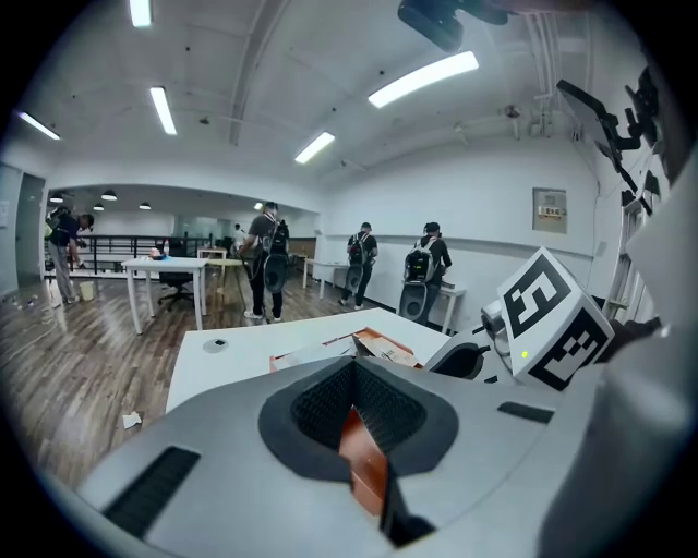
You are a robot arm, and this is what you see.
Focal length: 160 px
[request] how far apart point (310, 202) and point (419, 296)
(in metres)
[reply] Approx. 4.05 m
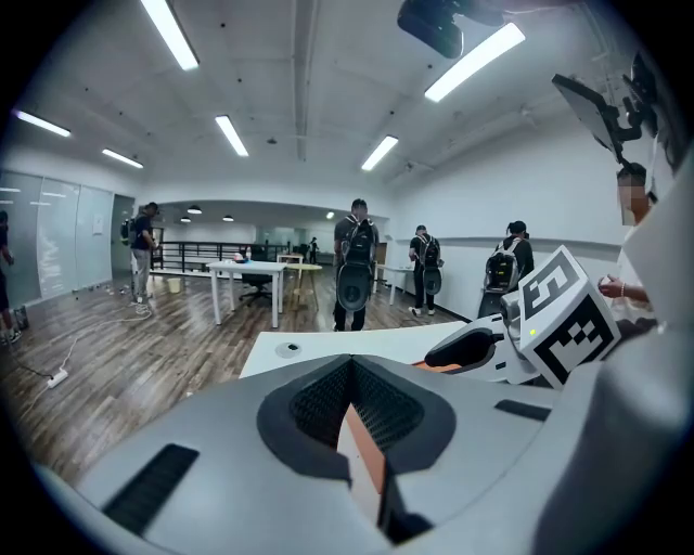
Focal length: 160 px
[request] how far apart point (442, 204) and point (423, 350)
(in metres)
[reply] Approx. 3.47 m
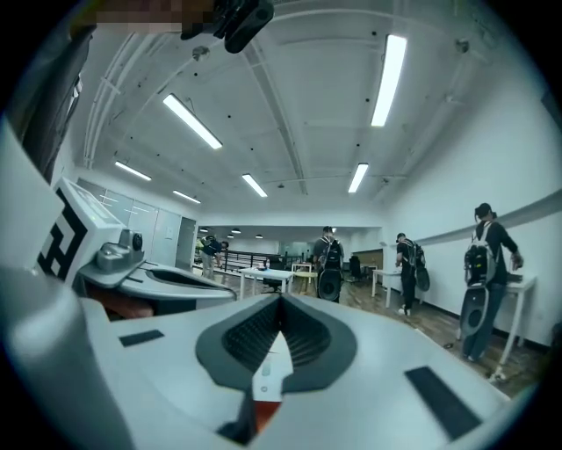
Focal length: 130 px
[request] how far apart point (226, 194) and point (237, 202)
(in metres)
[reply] Approx. 0.76 m
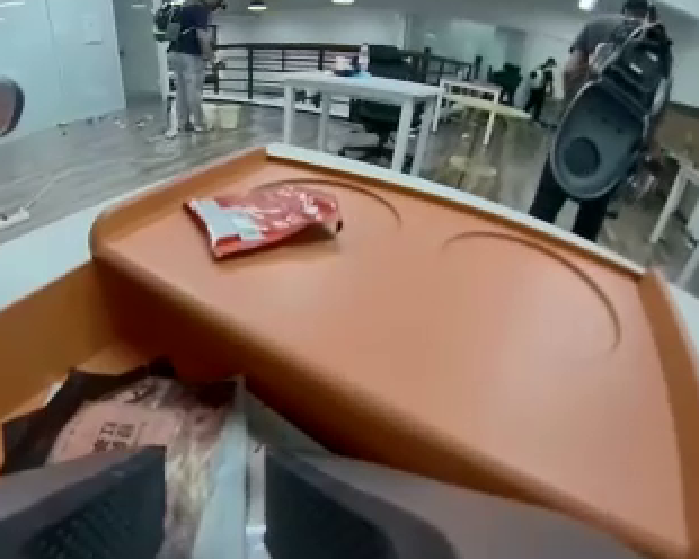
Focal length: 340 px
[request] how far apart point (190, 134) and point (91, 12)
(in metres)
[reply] Approx. 3.08 m
